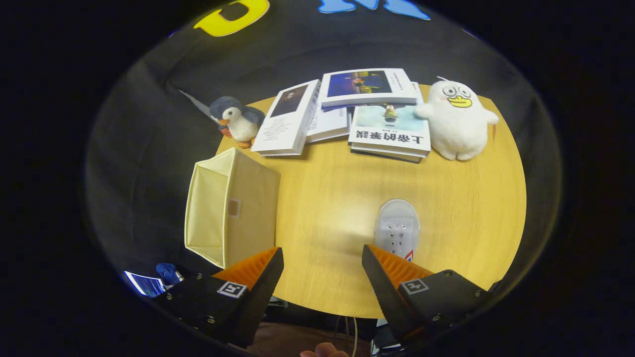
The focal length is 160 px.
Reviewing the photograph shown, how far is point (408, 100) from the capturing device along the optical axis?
26.4cm

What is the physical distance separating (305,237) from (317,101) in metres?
0.398

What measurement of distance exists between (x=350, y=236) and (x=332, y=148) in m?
0.243

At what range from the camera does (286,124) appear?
14.69 inches

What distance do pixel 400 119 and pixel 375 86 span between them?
111mm

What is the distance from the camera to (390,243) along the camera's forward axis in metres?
0.247

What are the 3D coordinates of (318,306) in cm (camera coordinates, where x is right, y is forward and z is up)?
(-1.2, 29.7, -35.1)

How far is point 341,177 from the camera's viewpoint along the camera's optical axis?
14.49 inches

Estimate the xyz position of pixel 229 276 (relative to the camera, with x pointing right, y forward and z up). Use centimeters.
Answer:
(-6.4, 8.0, -7.2)

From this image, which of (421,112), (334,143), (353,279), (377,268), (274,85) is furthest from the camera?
(274,85)

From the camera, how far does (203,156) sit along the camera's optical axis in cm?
81.4

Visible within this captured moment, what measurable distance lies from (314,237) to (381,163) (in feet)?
0.800

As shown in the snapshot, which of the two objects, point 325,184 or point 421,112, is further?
point 325,184

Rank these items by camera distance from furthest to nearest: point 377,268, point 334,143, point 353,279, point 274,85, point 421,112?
point 274,85
point 334,143
point 353,279
point 421,112
point 377,268

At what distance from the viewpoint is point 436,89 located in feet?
0.635

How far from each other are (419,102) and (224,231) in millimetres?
479

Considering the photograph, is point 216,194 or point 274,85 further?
point 274,85

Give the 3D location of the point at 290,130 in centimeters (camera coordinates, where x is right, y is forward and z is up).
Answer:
(-7.8, 35.7, 14.7)

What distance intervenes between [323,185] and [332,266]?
214 millimetres

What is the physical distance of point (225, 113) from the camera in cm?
34.9

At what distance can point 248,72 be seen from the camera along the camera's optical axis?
17.53 inches

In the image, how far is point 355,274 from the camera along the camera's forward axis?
29.7cm

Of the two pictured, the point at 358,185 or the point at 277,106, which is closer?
the point at 358,185
